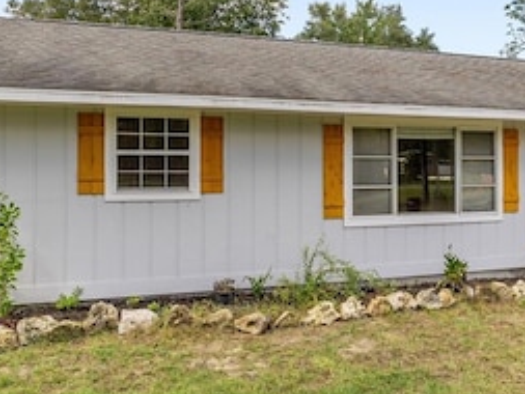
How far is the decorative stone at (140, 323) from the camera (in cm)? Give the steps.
Edge pixels: (118, 322), (158, 320)
Actual span ~ 38.2 cm
Span in pixels = sqrt((158 - 118)**2 + (322 - 320)**2) = 40 px
Focal length ~ 560 px
Distance = focal length * actual span / span in pixels = 560 * 38.2 / 40 = 534.8 cm
